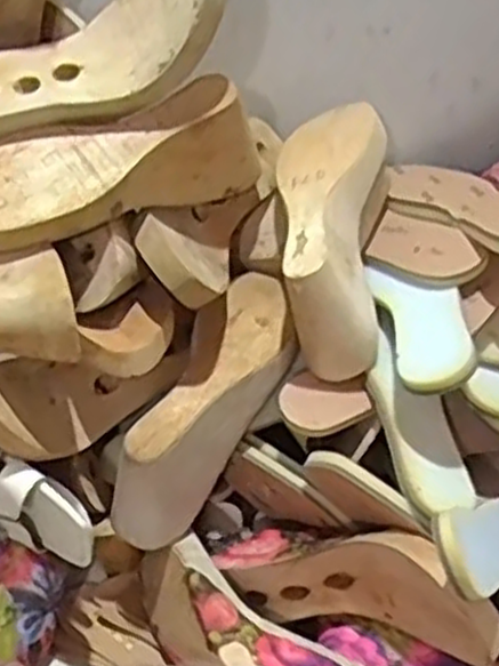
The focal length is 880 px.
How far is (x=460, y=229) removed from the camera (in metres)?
0.670

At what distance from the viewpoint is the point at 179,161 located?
0.613 metres

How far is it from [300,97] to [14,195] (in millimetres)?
312

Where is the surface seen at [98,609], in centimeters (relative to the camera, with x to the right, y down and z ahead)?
(-11.9, 21.9, 67.5)

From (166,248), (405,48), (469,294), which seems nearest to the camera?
(166,248)

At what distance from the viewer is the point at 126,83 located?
59.5 centimetres

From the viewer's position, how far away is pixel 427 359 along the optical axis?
59.1 cm

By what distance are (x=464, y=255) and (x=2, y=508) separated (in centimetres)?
37.5

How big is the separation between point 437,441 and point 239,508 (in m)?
0.183

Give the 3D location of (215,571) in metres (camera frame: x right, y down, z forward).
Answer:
(-0.024, 0.171, 0.618)

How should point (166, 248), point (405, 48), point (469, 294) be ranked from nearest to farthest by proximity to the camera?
1. point (166, 248)
2. point (469, 294)
3. point (405, 48)

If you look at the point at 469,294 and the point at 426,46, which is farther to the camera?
the point at 426,46

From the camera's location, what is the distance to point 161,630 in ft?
2.100

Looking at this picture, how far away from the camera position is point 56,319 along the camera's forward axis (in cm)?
54.3

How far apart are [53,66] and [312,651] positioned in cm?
43.4

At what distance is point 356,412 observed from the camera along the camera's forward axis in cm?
63.2

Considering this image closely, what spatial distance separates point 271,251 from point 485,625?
32.7cm

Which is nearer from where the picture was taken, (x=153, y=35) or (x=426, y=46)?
(x=153, y=35)

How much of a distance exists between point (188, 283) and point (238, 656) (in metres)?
0.253

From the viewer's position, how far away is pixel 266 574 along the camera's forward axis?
61.6 centimetres

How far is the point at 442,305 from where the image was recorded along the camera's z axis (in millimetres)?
633

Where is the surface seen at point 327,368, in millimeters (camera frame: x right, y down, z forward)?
(56, 26, 638)

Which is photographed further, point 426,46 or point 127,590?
point 426,46
